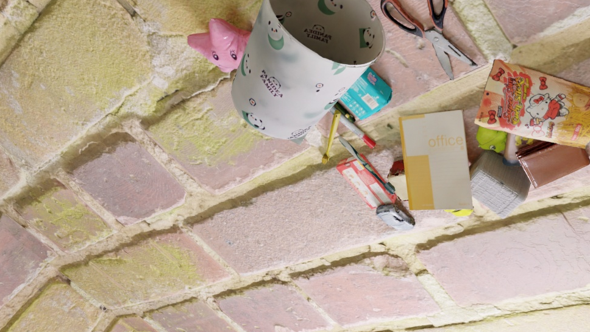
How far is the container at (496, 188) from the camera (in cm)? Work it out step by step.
Edges: (472, 164), (524, 200)
Actual span ≈ 13.4 cm
Span in pixels = √((524 − 472)² + (200 − 164)²) = 63 px
Focal length ≈ 560 px
Depth = focal length × actual span ÷ span in pixels = 560 × 13.4 ÷ 63 = 119.1 cm
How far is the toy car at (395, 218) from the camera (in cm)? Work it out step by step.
Edges: (379, 205), (410, 229)
Actual span ≈ 9.7 cm
Span in pixels = √((410 − 379)² + (229 − 205)²) = 39 px
Depth = focal length × actual span ÷ span in pixels = 560 × 9.7 ÷ 39 = 139.3 cm
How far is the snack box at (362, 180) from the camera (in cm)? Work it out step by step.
Edges: (342, 160), (387, 204)
Actual span ≈ 15.4 cm
Span in pixels = √((387 − 342)² + (204 − 160)²) = 63 px
Depth = focal length × actual span ÷ span in pixels = 560 × 15.4 ÷ 63 = 136.9 cm
